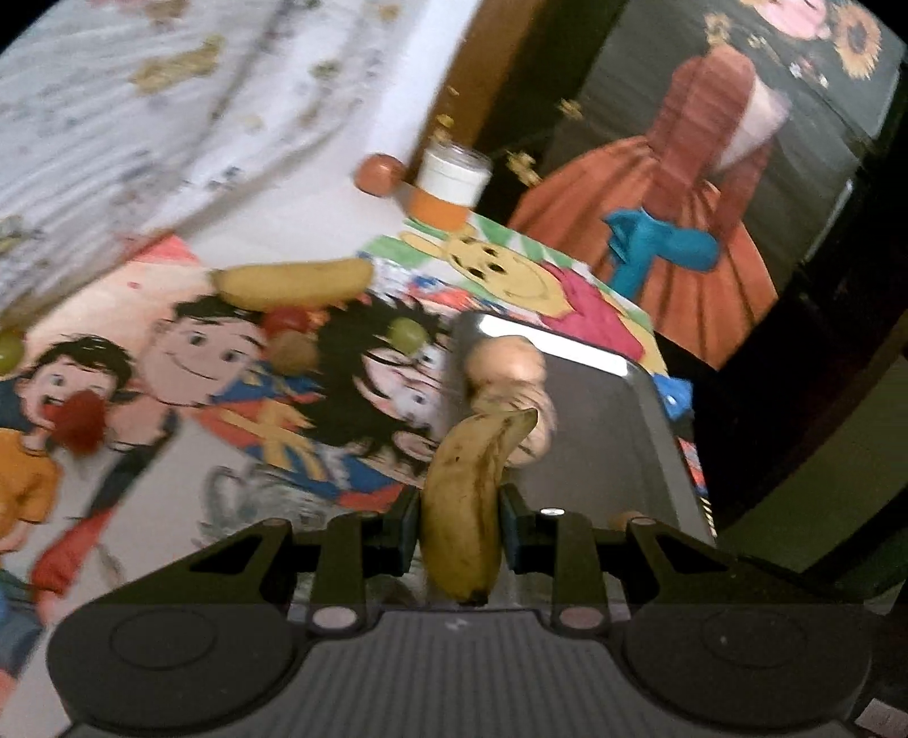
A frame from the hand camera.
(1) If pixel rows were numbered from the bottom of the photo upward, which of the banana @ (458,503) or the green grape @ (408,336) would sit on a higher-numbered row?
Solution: The green grape
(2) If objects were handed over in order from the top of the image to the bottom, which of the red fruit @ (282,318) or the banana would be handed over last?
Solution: The banana
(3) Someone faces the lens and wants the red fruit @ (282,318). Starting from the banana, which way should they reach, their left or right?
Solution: Right
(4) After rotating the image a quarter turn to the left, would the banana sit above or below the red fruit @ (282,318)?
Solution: Above
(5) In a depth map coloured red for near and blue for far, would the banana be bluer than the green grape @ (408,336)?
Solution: No
